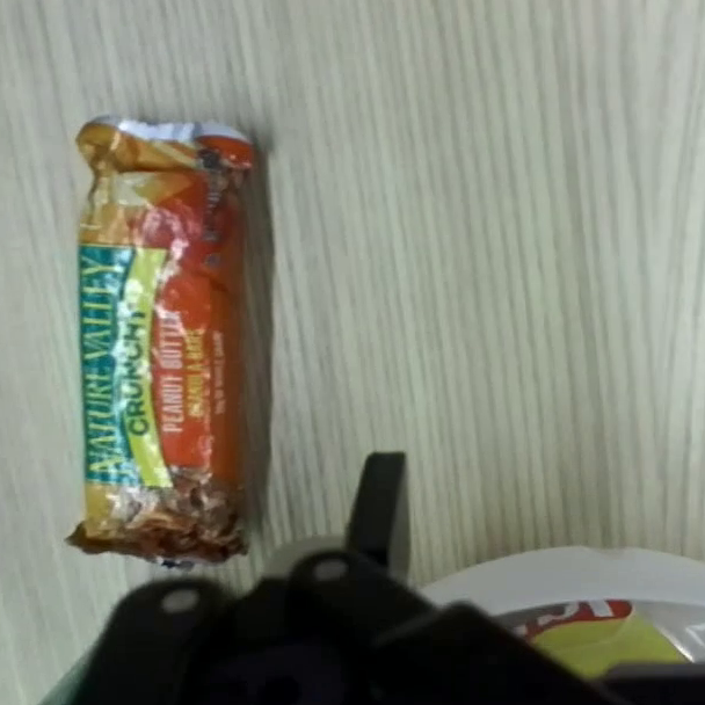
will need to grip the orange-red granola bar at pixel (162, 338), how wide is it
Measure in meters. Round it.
I'd put it at 0.04 m.
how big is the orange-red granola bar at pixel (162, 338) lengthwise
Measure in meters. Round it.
Looks like 0.12 m.
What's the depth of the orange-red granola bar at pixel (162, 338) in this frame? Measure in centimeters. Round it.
Its depth is about 23 cm.
